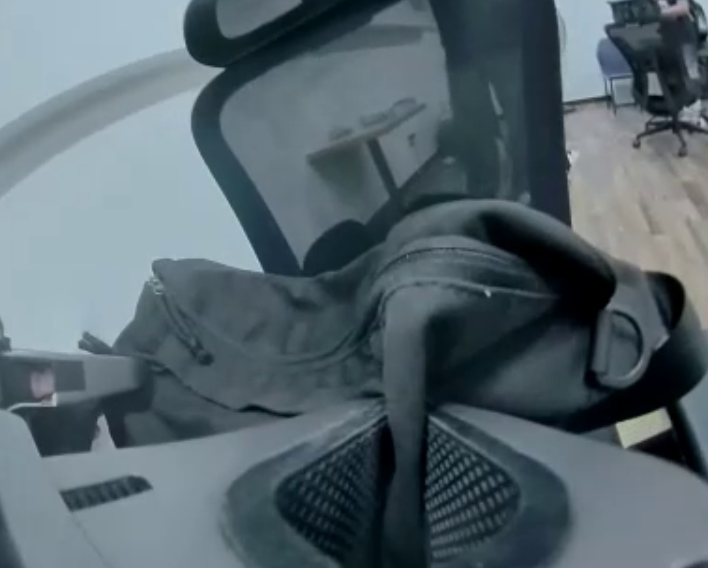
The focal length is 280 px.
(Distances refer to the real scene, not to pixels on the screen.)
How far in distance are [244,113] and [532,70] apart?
373mm

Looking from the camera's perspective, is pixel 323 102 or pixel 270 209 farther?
pixel 270 209

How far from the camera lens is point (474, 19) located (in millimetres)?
206

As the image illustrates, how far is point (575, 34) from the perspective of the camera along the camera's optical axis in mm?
1761

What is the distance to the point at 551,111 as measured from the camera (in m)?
0.214

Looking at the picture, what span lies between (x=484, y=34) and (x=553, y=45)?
0.073 m

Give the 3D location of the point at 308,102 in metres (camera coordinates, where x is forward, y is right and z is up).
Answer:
(0.329, -0.066, 0.232)

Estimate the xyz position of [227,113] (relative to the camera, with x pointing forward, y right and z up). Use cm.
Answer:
(37.0, -19.4, 24.5)

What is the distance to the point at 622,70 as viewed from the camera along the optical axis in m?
1.481

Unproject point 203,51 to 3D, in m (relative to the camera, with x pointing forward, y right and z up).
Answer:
(0.301, -0.218, 0.305)

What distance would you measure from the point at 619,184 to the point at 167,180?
2.293 meters

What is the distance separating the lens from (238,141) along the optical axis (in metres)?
0.383

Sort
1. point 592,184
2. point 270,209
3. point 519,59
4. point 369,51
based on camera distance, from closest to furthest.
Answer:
point 519,59, point 369,51, point 270,209, point 592,184

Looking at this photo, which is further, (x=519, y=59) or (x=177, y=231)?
(x=177, y=231)

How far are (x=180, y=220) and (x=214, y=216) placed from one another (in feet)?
0.522

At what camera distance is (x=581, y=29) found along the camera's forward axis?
1.688 metres

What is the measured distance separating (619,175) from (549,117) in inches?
66.88

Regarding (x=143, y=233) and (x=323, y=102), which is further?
(x=143, y=233)

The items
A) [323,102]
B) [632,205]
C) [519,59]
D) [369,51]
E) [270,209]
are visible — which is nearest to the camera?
[519,59]

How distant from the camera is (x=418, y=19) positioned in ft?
0.774

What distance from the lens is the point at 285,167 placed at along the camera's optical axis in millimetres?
378

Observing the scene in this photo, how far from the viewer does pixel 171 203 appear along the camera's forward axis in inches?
44.74

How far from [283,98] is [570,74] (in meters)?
3.660
